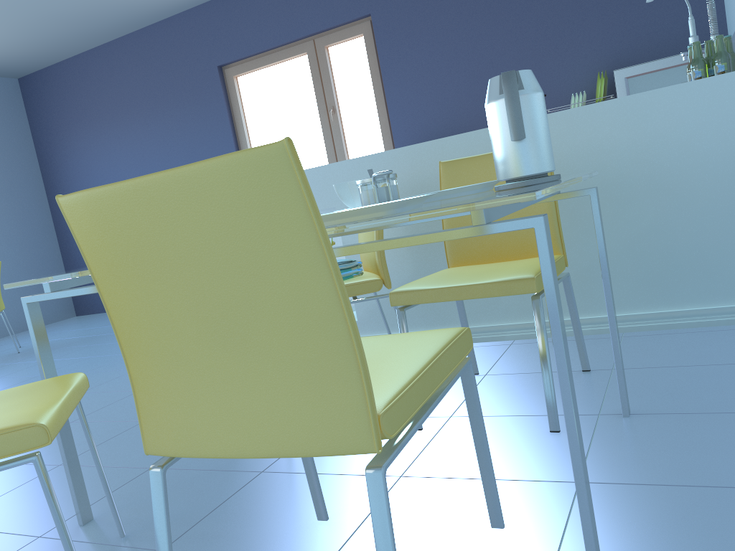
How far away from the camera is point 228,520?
1381mm

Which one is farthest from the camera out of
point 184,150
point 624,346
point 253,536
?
point 184,150

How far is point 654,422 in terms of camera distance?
57.7 inches

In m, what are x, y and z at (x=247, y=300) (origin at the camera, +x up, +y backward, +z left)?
(-0.03, -0.74, 0.14)

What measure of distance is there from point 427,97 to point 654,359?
3202 mm

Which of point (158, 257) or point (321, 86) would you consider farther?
point (321, 86)

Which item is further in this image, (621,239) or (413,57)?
(413,57)

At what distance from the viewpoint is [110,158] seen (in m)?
6.13

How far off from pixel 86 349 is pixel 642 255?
3580mm

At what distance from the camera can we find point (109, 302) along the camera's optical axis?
84 cm

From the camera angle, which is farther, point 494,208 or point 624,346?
point 624,346

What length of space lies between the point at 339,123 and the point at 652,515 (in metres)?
4.34

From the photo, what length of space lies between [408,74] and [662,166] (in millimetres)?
2899

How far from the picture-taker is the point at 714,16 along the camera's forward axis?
2.89 m

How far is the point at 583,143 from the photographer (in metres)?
2.19

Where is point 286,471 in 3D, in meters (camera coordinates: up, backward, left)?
(-0.49, -1.59, 0.20)

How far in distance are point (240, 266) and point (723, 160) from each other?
73.0 inches

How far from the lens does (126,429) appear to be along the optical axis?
2219 mm

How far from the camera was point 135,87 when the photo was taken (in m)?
5.83

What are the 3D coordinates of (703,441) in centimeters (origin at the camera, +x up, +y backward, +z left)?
(-35, -133, -70)

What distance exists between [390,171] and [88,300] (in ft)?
20.2

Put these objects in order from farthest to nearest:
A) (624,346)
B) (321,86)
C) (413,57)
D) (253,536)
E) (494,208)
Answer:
(321,86), (413,57), (624,346), (253,536), (494,208)

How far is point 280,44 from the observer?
5.11 m
